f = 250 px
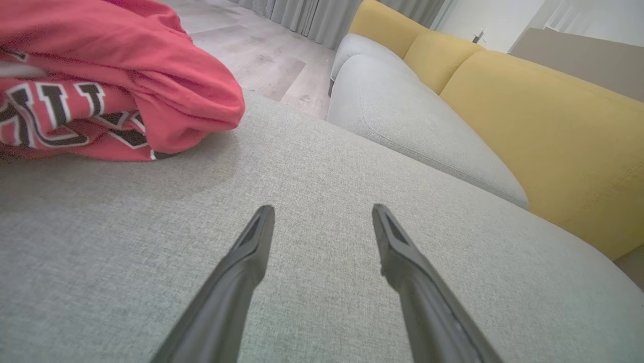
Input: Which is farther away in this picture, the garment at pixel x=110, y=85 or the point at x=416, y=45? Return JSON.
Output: {"result": "point at x=416, y=45"}
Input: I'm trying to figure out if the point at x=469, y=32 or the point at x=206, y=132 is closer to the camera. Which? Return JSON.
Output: {"result": "point at x=206, y=132"}
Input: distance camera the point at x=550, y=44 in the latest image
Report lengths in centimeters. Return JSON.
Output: {"result_cm": 123.1}
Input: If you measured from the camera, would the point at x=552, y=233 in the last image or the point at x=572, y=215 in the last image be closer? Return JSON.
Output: {"result": "point at x=552, y=233 in the last image"}
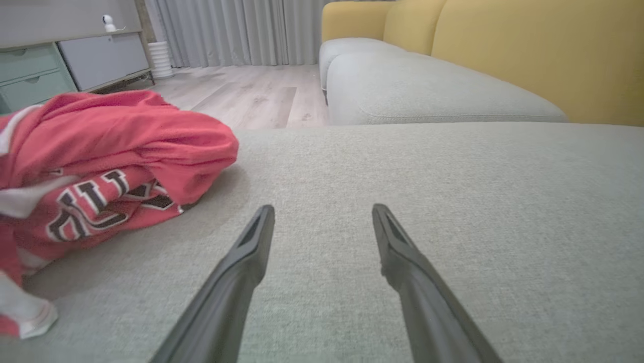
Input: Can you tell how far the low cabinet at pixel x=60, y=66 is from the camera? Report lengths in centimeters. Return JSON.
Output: {"result_cm": 148.0}
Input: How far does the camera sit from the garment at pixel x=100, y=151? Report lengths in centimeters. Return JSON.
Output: {"result_cm": 17.1}
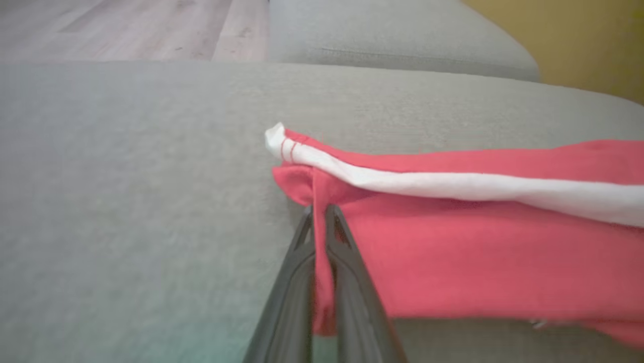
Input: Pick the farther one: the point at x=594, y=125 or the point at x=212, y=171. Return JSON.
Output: {"result": "point at x=594, y=125"}
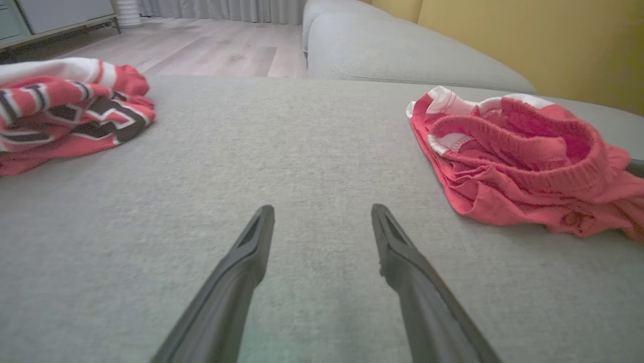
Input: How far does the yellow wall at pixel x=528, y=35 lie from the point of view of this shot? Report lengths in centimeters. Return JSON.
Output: {"result_cm": 69.3}
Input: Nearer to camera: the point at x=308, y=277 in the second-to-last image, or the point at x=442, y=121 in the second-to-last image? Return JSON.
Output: {"result": "point at x=308, y=277 in the second-to-last image"}
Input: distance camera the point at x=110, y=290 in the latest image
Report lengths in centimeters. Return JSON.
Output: {"result_cm": 12.0}
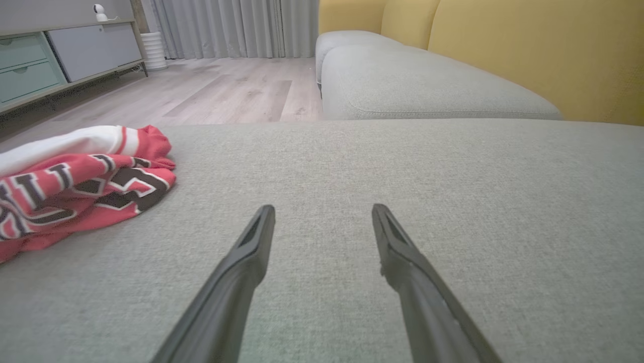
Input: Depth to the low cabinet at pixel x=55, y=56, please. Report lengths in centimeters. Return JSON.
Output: {"result_cm": 146.8}
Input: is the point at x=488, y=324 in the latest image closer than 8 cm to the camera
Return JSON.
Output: {"result": false}
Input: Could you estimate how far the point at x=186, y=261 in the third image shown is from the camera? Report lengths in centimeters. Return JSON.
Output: {"result_cm": 11.0}
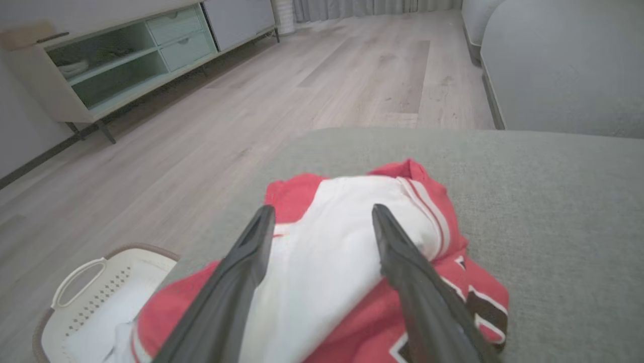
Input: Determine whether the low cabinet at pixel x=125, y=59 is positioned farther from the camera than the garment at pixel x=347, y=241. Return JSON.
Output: {"result": true}
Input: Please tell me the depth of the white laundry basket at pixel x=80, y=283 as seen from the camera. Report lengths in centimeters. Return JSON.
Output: {"result_cm": 49.1}
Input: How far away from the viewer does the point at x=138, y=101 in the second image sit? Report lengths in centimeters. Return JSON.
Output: {"result_cm": 22.1}
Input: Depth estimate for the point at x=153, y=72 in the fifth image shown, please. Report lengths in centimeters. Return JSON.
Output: {"result_cm": 257.6}
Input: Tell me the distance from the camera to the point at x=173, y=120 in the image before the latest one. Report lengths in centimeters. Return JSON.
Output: {"result_cm": 142.3}
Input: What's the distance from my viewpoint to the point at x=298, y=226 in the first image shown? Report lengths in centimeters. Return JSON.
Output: {"result_cm": 19.3}
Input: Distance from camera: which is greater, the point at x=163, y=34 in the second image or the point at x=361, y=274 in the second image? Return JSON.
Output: {"result": "point at x=163, y=34 in the second image"}
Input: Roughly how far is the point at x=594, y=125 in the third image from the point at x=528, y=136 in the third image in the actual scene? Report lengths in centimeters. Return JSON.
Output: {"result_cm": 12.0}
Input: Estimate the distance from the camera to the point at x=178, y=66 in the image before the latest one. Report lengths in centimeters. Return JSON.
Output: {"result_cm": 282.4}
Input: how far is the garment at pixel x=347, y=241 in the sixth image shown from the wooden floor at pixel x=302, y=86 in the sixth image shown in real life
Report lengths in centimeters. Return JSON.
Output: {"result_cm": 154.4}
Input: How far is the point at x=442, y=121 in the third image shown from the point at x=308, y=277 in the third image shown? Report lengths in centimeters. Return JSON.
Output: {"result_cm": 18.8}
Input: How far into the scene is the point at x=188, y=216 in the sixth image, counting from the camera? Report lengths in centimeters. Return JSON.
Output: {"result_cm": 80.1}
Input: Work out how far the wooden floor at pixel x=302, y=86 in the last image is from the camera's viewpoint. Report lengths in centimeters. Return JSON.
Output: {"result_cm": 149.4}
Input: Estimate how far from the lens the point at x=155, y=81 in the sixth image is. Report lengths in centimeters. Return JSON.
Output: {"result_cm": 144.4}
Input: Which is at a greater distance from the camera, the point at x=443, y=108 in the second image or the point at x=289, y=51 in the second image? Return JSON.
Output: {"result": "point at x=289, y=51 in the second image"}
